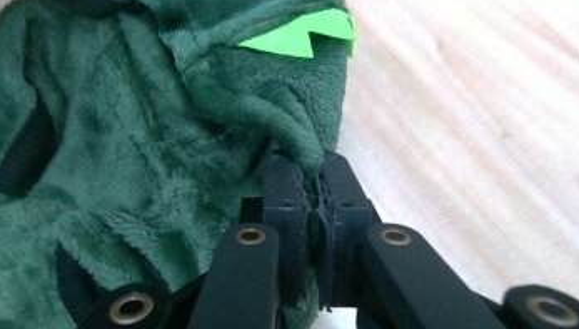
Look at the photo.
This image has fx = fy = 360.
How far off is the surface at 573,294 from whoever took this picture? I need it in metres.
0.154
Estimate the distance from the camera to the surface at 94,62. I need it in metres.
0.126
how much further is the surface at 176,192 than the surface at 429,259 from the cam
I need it in metres.
0.050
Say which is nearer to the lens: the surface at 80,147 or the surface at 514,55.
surface at 80,147
